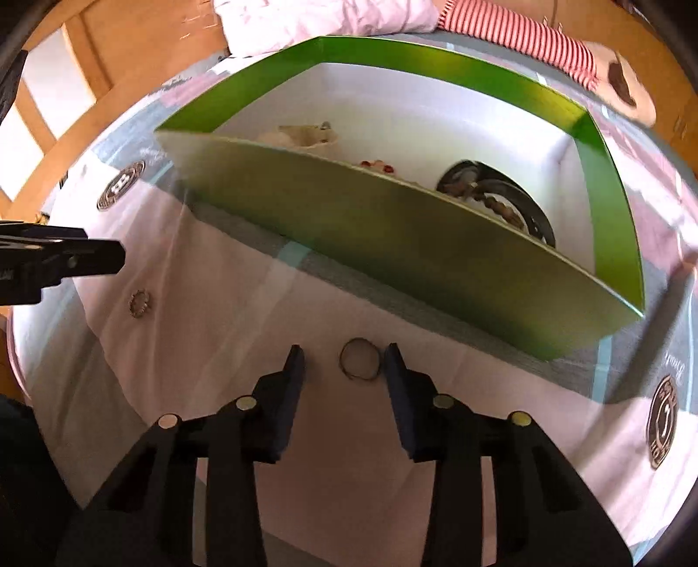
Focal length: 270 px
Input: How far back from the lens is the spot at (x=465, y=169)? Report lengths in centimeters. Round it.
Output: From the viewpoint of this photo, the spot at (x=465, y=169) is 13 centimeters away.
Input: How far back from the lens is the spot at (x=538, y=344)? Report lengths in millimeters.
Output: Along the camera's viewing axis, the spot at (x=538, y=344) is 103 millimeters out.
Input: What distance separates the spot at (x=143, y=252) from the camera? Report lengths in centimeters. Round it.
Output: From where the picture was taken, the spot at (x=143, y=252) is about 17 centimeters away.
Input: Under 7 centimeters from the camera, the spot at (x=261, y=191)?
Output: no
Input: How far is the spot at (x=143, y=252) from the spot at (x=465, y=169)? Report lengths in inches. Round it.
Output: Between the spot at (x=143, y=252) and the spot at (x=465, y=169), the distance is 9 inches.
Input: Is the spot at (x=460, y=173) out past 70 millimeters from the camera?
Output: yes
